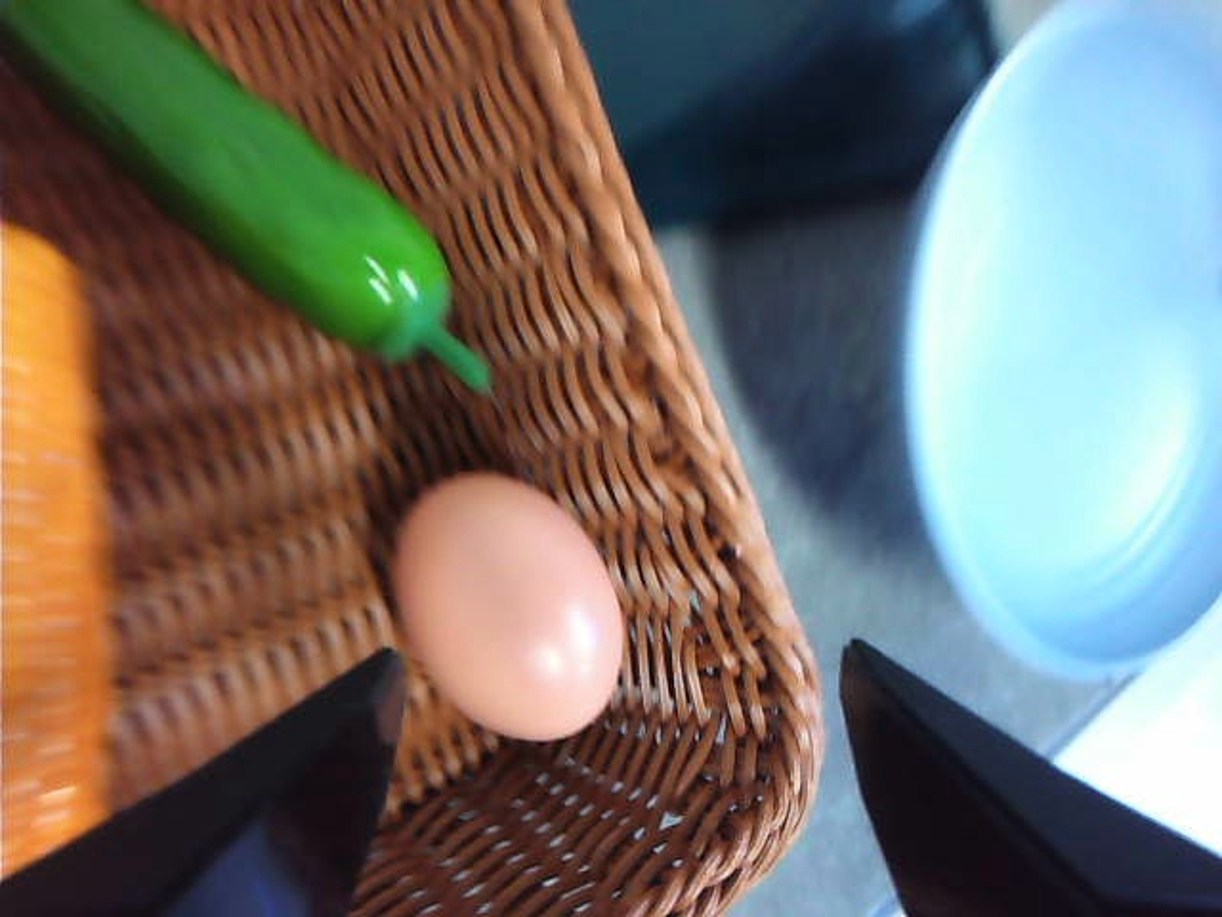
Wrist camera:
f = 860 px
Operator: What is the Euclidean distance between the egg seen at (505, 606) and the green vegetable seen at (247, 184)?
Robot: 3.8 inches
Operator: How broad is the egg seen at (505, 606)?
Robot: 2.4 inches
